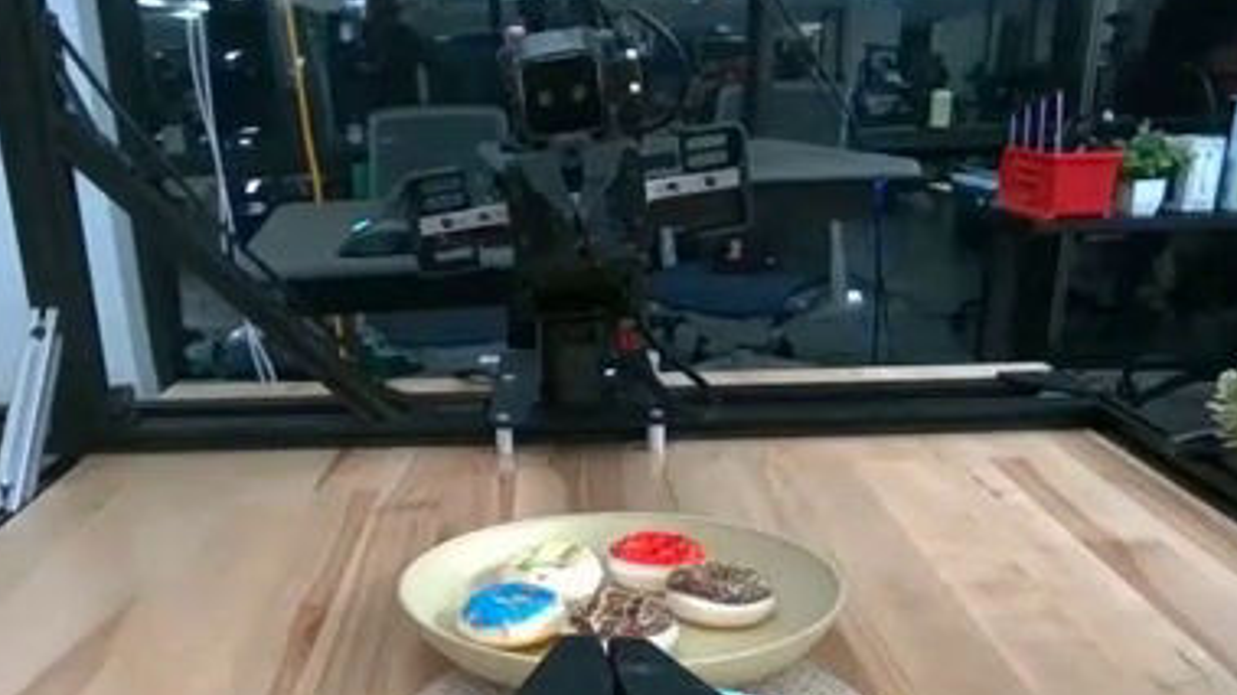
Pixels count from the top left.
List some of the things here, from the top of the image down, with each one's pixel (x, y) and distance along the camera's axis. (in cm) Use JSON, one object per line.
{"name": "small potted plant", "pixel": [1150, 158], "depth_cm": 237.5}
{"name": "red plastic basket", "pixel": [1036, 184], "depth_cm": 244.2}
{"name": "frosted donut", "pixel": [641, 562], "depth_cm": 51.9}
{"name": "frosted donut", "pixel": [572, 572], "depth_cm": 51.2}
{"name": "beige bowl", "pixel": [811, 592], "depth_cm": 47.3}
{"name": "frosted donut", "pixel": [719, 595], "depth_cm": 48.4}
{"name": "frosted donut", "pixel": [504, 615], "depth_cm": 46.3}

